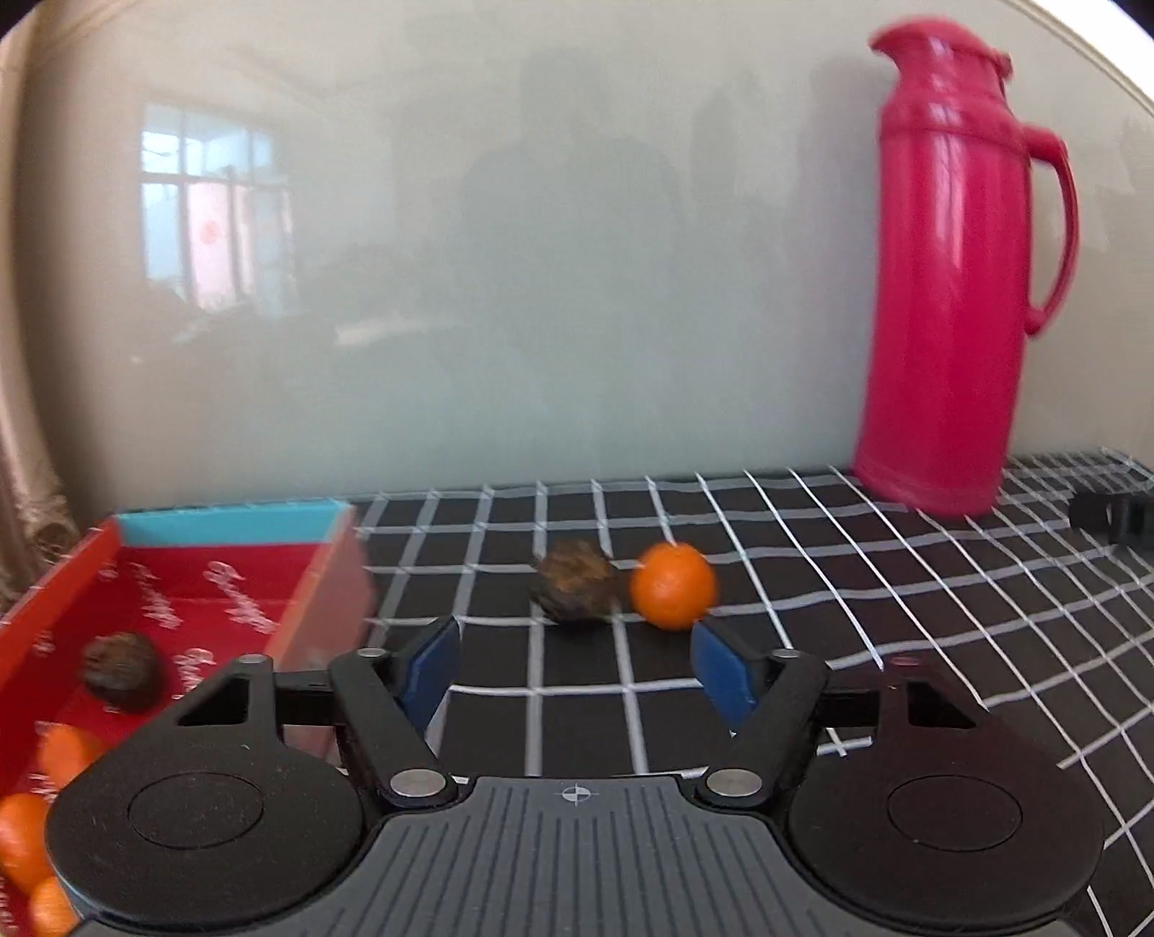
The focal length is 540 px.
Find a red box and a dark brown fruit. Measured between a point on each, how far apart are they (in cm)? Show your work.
Red box: pixel (217, 599), depth ≈ 25.6 cm
Dark brown fruit: pixel (574, 581), depth ≈ 24.8 cm
Offset in the image plane ≈ 20.7 cm
Depth offset = 25.6 - 24.8 = 0.8 cm
Distance = √(offset in the image plane² + depth offset²) = √(20.7² + 0.8²) = 20.7 cm
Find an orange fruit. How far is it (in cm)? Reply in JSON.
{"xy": [673, 586], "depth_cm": 23.3}
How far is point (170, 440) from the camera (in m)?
0.40
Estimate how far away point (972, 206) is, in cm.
24.7
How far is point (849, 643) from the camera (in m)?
0.23
